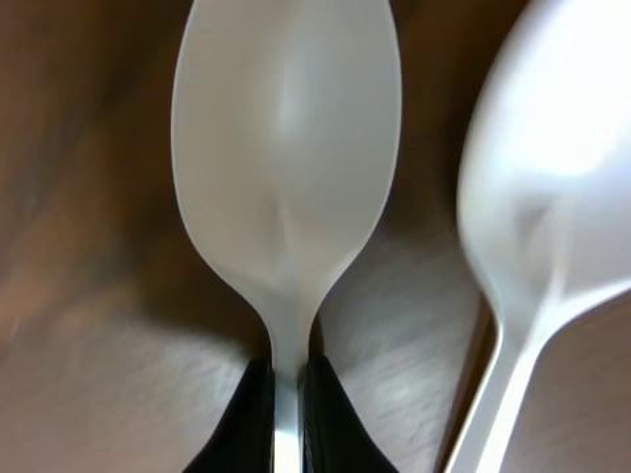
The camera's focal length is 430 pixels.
[INFO] nearest to cam (the spot at [462, 63]|the spot at [247, 365]): The spot at [462, 63]
[INFO] the spot at [388, 58] depth value: 7.5 cm
[INFO] spatial distance the spot at [376, 276] to the spot at [122, 162]: 5.6 cm
[INFO] the spot at [1, 65] to the spot at [462, 63] dist: 8.2 cm
